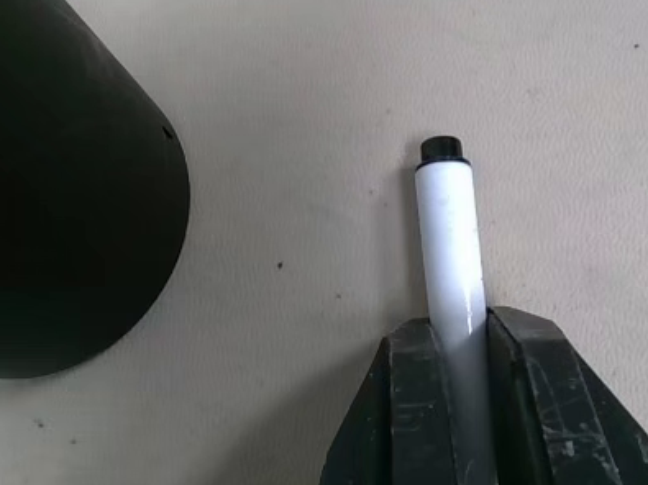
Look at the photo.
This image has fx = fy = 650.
Depth of the black-capped marker located at column 448, row 236 from the viewer? Reply in plain English. Approximately 105 mm.
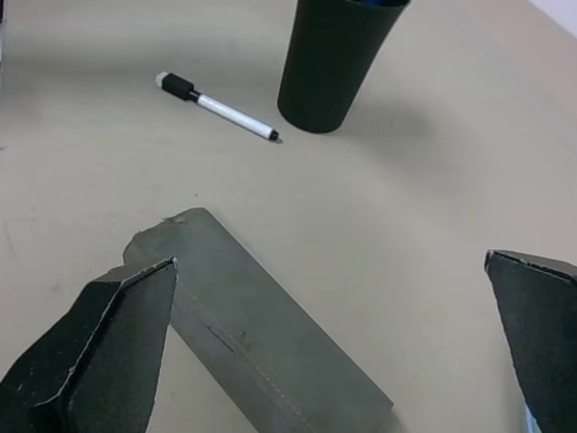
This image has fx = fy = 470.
Depth of the spot at column 373, row 32 from the viewer? Reply in plain English. Approximately 312 mm.
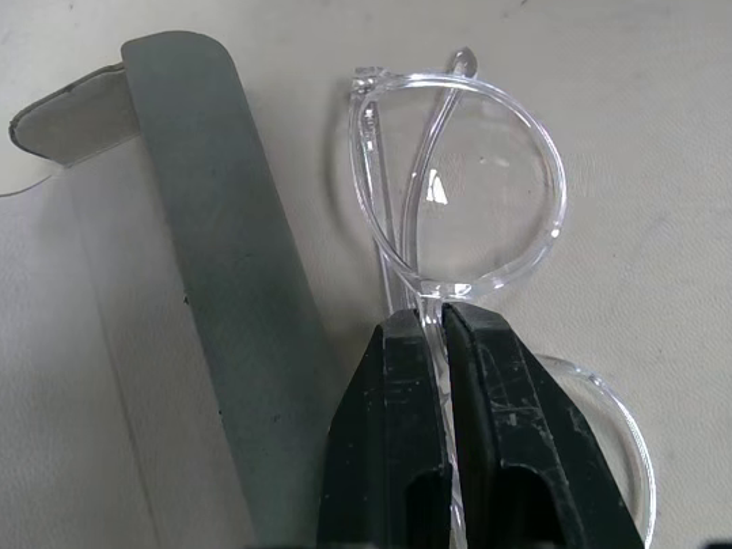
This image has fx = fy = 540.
Depth of the grey case located at column 238, row 315 from the viewer? Reply in plain English. Approximately 98 mm.
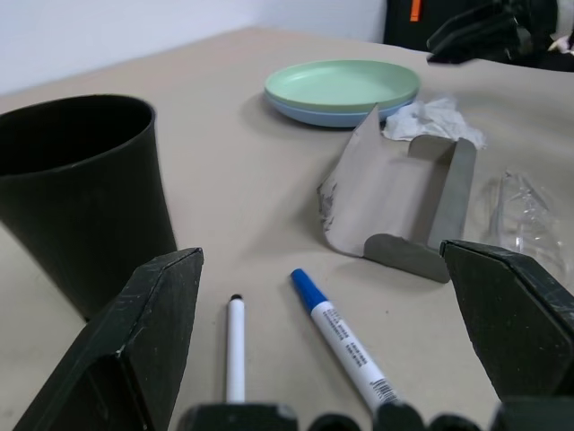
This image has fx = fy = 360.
Depth of the spot at column 513, row 227 from the viewer? Reply in plain English. Approximately 238 mm.
